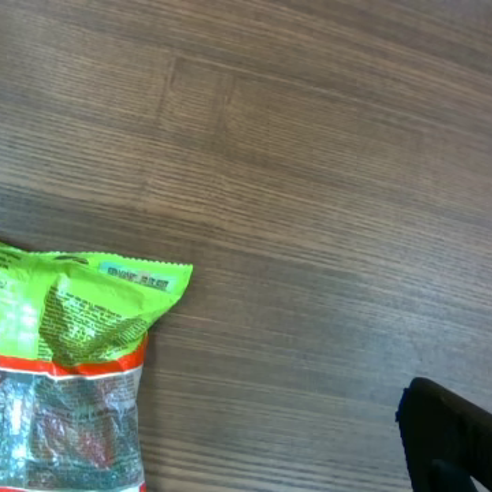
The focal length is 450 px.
sideways offset of the packet near [28, 325] from fingertips - 73 mm left
tool tip to the packet near [28, 325] along axis - 102 mm
